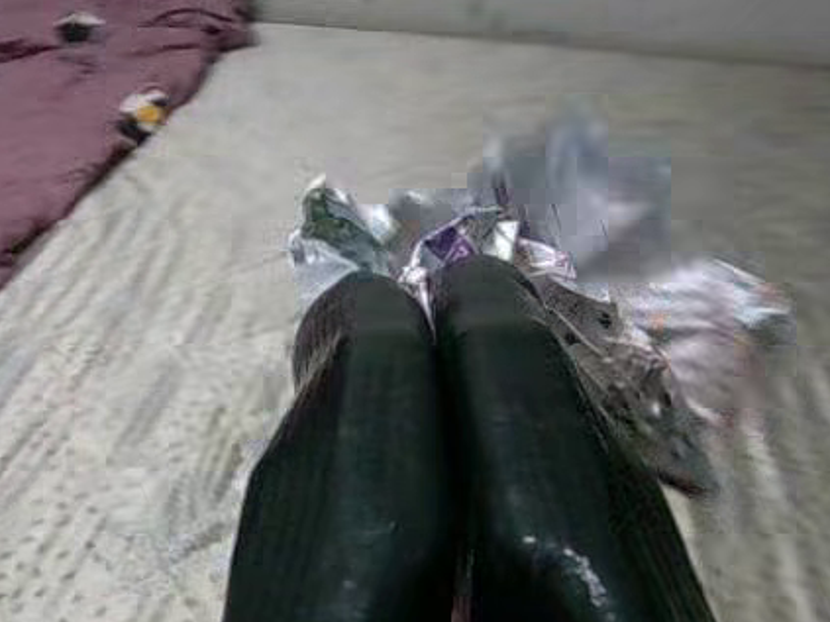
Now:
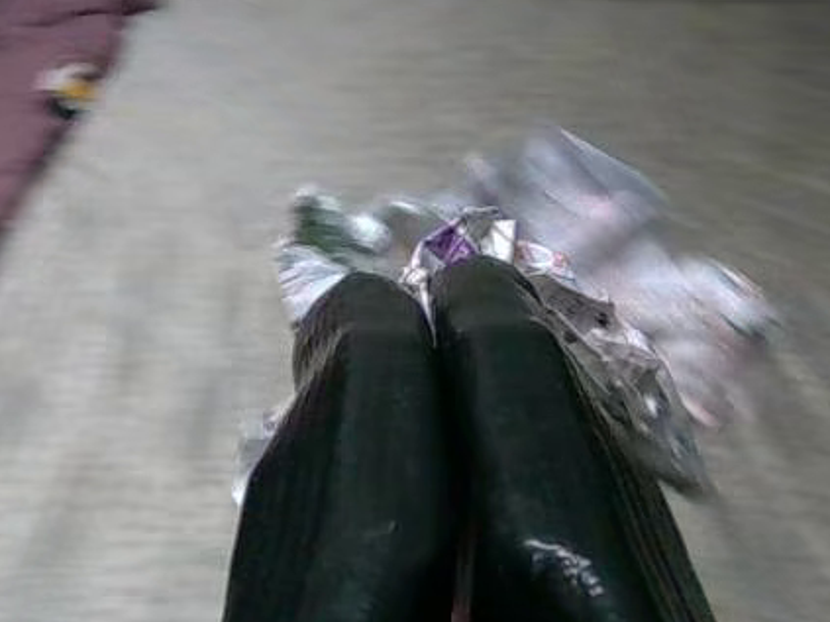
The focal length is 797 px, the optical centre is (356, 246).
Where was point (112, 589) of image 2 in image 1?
[32, 539]
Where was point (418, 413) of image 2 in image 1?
on the gripper
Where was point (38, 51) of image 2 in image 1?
[127, 79]
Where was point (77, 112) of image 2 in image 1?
[147, 134]
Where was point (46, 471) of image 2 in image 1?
[14, 433]
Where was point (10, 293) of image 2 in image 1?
[39, 281]
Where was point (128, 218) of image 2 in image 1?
[159, 228]
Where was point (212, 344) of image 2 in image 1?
[192, 344]
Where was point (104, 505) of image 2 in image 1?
[51, 468]
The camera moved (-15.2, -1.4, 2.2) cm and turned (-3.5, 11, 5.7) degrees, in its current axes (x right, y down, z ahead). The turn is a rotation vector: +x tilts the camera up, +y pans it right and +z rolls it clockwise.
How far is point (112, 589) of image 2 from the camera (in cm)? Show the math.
Match in image 1: (32, 539)
Lens distortion: small
Without the rotation = (32, 539) rotated by (3.5, -11, -5.7) degrees = (-121, 552)
Parallax in x = -121 - 112 = -233 px
Pixels from centre = -121 - 356 = -477 px
Depth = (focal length * move right - pixels from centre * move ahead) / parallax = (797 * (-15.2) - (-477) * 2.2) / (-233) = (-12114.4 - (-1049.4)) / (-233) = -11065 / (-233) = 47.5 cm
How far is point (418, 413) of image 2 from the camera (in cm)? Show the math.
Match in image 1: it moves with the camera, so can't triangulate
Depth by eye: about 6.6 cm
